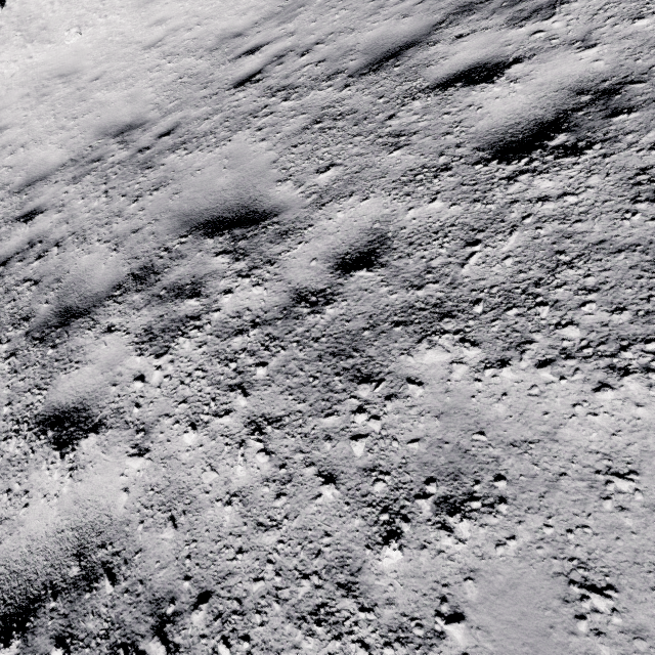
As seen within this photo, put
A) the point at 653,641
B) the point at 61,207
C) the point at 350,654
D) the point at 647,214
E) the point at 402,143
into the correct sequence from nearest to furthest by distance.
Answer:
1. the point at 653,641
2. the point at 350,654
3. the point at 647,214
4. the point at 402,143
5. the point at 61,207

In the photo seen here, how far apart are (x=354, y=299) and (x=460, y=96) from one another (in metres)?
2.04

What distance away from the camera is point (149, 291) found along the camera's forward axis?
273 centimetres

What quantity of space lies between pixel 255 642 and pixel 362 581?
19.1 inches

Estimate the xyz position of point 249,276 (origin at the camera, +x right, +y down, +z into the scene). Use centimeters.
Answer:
(-57, -37, 240)

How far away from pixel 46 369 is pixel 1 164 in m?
5.94

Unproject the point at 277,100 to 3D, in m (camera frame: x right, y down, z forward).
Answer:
(-0.59, -2.68, 3.87)

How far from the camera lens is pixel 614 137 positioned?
6.28 feet

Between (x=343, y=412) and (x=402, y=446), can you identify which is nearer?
(x=402, y=446)

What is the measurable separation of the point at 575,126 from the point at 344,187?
1530 millimetres

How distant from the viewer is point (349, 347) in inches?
71.9

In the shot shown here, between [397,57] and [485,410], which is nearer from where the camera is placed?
[485,410]

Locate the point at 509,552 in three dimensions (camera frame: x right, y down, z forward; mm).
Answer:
(633, 783, 1142)

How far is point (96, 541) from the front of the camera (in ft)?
5.74

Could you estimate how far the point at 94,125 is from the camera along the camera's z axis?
5.70m

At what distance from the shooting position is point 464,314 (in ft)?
5.51

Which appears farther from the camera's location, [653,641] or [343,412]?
[343,412]

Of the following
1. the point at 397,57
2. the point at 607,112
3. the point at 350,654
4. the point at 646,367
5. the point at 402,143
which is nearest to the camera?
the point at 350,654

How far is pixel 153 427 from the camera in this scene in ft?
6.59

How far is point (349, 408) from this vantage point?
5.37 ft

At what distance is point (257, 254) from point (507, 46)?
2.75 m

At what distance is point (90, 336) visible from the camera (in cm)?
269

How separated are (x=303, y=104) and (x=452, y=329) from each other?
323cm
